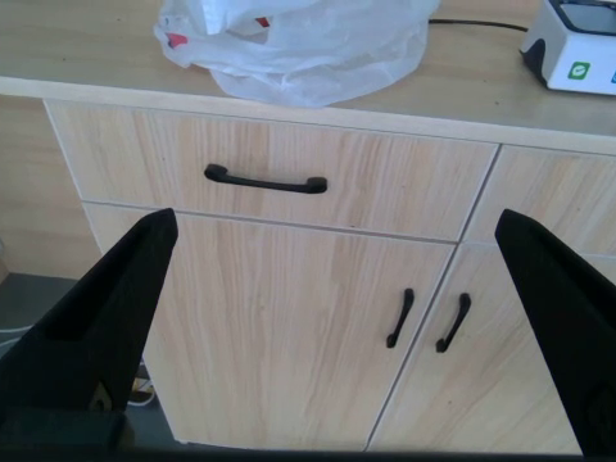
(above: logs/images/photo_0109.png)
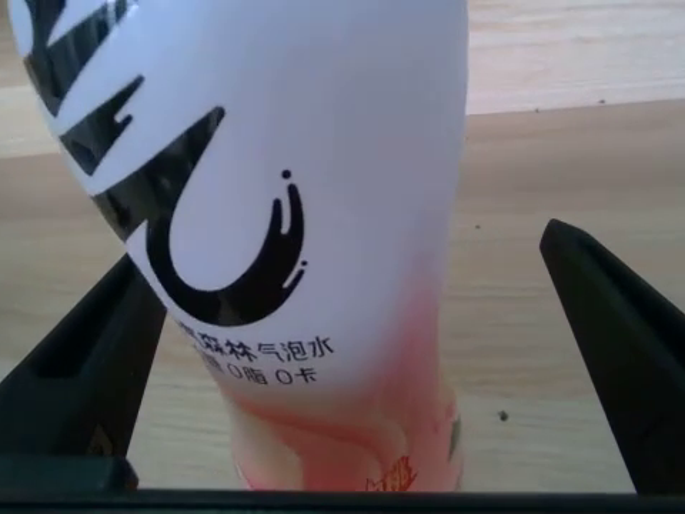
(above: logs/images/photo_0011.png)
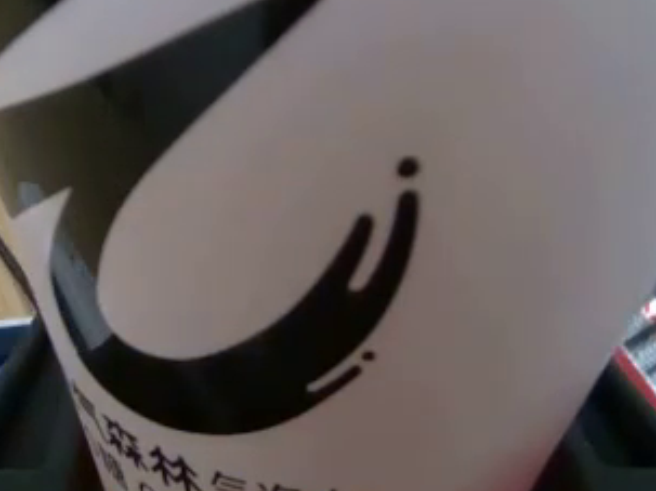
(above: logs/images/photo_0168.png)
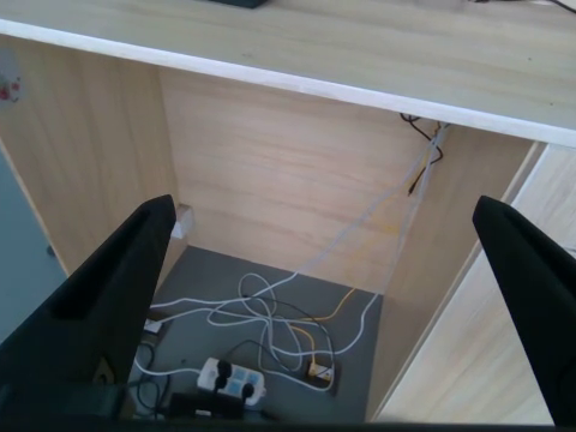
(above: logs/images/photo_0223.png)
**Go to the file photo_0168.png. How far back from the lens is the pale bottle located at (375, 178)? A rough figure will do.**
It's 51 millimeters away.

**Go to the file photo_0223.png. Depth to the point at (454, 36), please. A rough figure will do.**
The camera is 556 millimeters from the point at (454, 36).

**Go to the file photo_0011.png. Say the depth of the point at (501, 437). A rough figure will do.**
Approximately 173 millimeters.

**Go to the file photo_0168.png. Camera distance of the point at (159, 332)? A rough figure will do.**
Maybe 60 millimeters.

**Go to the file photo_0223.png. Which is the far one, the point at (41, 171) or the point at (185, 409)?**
I think the point at (185, 409).

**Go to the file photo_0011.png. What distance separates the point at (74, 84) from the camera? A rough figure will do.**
Somewhere near 53 millimeters.

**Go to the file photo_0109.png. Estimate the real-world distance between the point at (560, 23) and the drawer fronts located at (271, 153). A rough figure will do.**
The distance is about 332 millimeters.

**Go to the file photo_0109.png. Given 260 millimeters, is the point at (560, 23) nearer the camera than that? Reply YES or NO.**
NO

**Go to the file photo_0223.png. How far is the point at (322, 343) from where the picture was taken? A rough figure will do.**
The camera is 1215 millimeters from the point at (322, 343).

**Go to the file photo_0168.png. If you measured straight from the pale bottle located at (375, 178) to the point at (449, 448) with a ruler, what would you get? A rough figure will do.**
About 31 millimeters apart.

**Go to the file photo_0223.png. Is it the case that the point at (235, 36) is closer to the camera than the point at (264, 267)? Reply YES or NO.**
YES

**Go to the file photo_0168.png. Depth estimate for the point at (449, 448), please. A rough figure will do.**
That's 68 millimeters.

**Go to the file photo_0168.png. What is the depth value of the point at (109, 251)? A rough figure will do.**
It's about 57 millimeters away.

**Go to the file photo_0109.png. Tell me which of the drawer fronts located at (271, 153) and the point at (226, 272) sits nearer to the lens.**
The drawer fronts located at (271, 153) is nearer.

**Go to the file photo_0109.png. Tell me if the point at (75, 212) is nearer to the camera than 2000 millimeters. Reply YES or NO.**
YES

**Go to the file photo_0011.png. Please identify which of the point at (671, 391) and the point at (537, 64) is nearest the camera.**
The closer one is the point at (671, 391).

